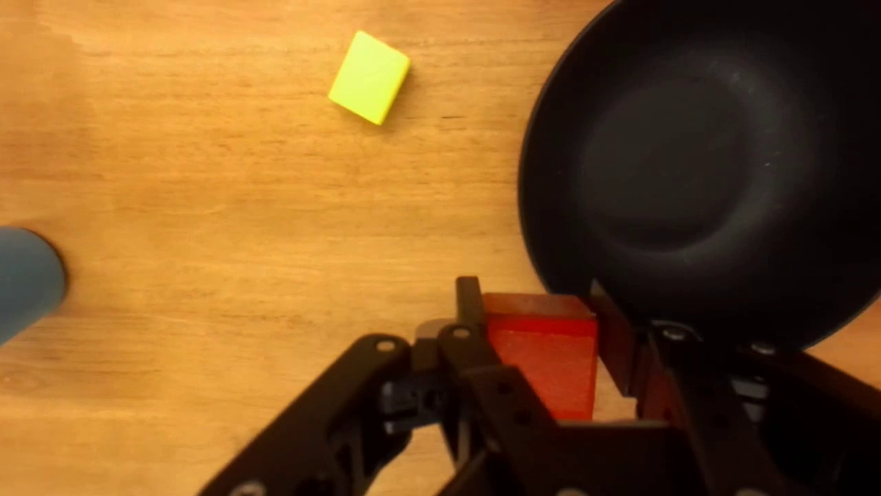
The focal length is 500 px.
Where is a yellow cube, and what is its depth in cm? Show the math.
Pixel: (374, 67)
Edge pixels: (353, 111), (385, 44)
Span in pixels = √((385 − 353)² + (111 − 44)²) = 74 px
Physical span ≈ 3.4 cm
Depth = focal length × physical span ÷ span in pixels = 500 × 3.4 ÷ 74 = 23.0 cm
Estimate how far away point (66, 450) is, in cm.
33.0
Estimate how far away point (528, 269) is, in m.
0.286
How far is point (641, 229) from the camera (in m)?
0.275
